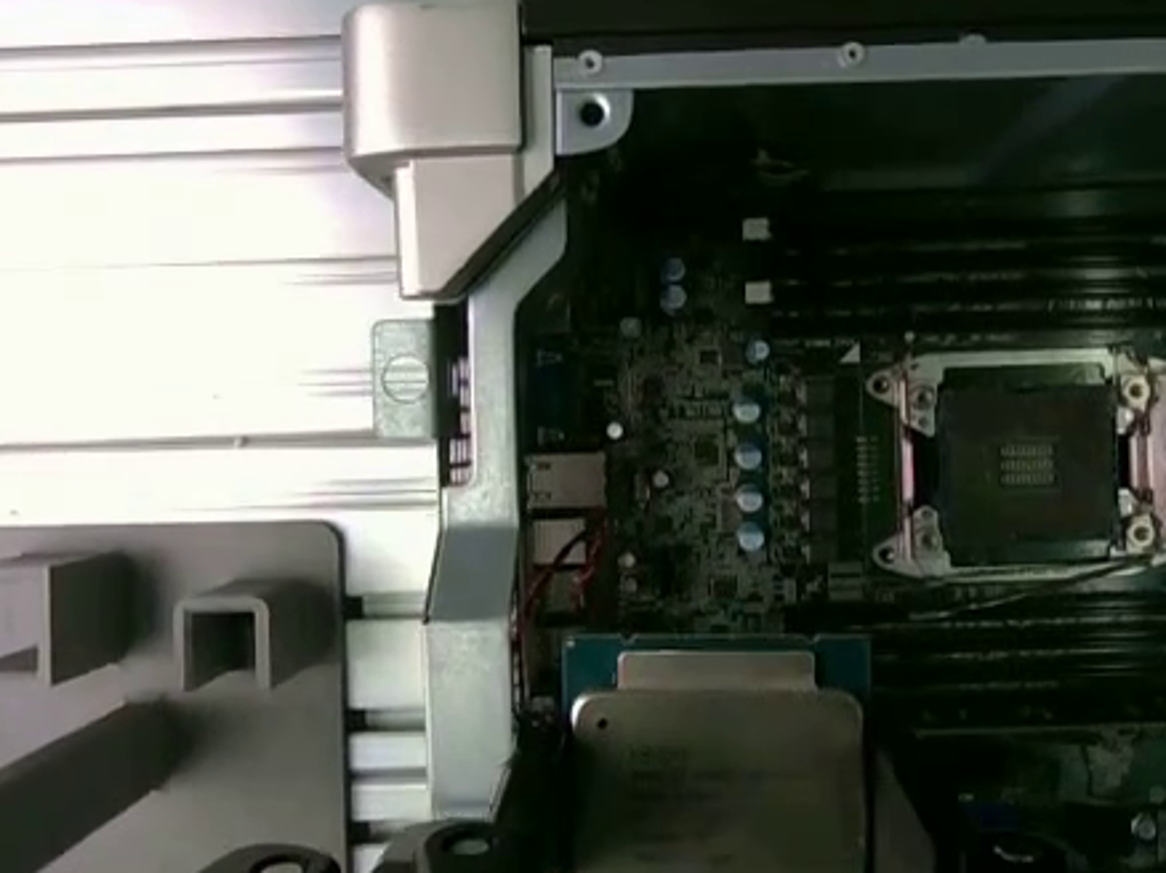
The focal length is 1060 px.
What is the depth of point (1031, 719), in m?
0.342
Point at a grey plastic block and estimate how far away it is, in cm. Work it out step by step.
Location: (70, 600)
Opposite edges: (43, 556), (47, 681)
Size in the image = sqrt((47 - 43)**2 + (681 - 556)**2) = 125 px
True size ~ 3.9 cm
Distance from the camera = focal length * true size / size in the image = 1060 * 3.9 / 125 = 33.1 cm
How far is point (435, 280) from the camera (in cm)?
20.3
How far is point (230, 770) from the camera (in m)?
0.364
